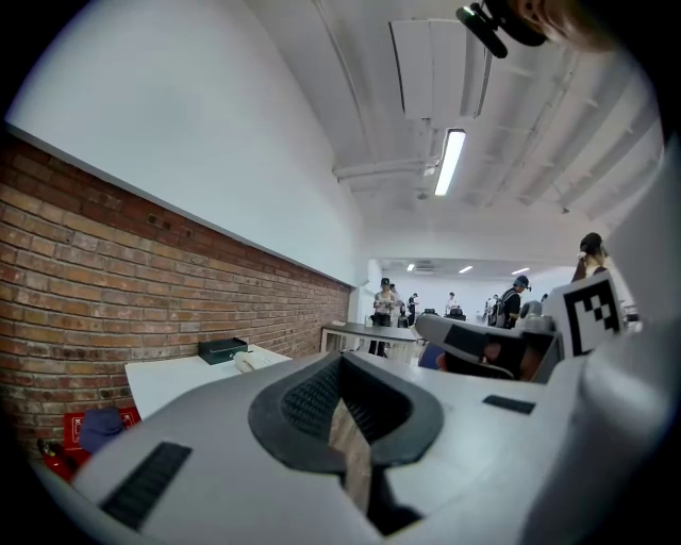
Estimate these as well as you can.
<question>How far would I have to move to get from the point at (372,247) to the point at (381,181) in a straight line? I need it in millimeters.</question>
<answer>1422</answer>
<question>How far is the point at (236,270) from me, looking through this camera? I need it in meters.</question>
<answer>0.926</answer>
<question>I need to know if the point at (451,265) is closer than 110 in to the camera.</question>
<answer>No</answer>
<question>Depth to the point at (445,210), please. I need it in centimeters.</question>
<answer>315.2</answer>
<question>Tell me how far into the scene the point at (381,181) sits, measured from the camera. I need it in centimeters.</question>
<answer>251.9</answer>
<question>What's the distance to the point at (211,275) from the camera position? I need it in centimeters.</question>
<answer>75.9</answer>
